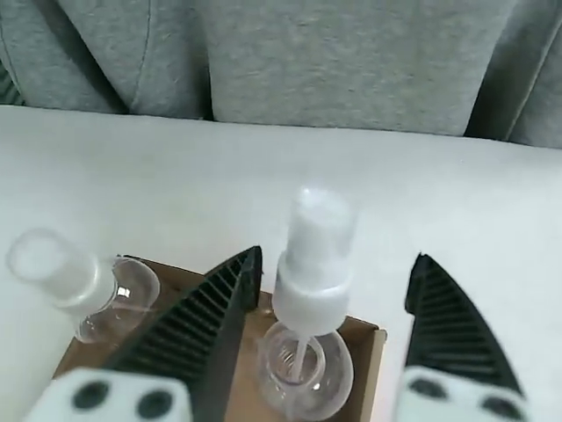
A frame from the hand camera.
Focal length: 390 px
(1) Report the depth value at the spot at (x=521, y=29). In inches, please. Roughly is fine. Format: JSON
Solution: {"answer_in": 10}
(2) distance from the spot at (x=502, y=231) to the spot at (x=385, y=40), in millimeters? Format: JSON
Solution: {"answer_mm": 148}
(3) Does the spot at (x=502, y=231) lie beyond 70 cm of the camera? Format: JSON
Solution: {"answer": false}
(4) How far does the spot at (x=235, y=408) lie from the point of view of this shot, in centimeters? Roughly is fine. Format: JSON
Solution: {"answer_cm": 23}
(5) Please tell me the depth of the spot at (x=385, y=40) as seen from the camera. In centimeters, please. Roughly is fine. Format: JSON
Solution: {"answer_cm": 24}
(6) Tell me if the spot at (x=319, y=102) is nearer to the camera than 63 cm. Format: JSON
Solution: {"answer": true}
